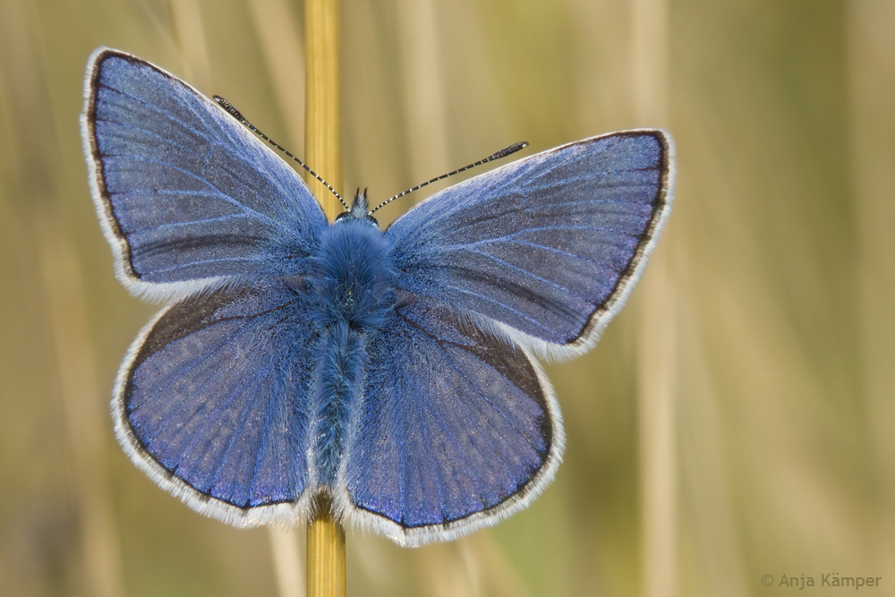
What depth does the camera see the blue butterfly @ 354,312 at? I'd estimate 0.052 m.
